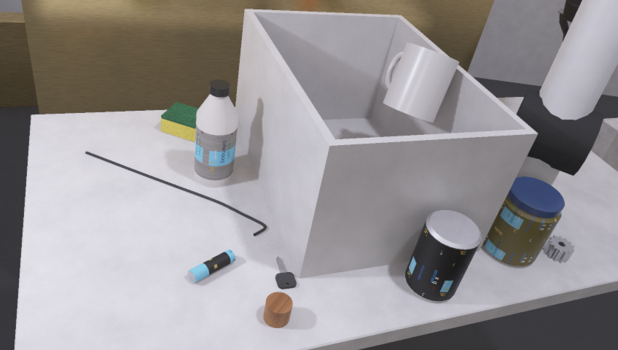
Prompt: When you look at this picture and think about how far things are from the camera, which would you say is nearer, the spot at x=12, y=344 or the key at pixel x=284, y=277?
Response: the key at pixel x=284, y=277

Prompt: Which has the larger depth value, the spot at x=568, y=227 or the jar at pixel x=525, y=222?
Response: the spot at x=568, y=227

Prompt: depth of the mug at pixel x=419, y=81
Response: approximately 79 cm

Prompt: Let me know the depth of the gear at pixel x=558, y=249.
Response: approximately 83 cm

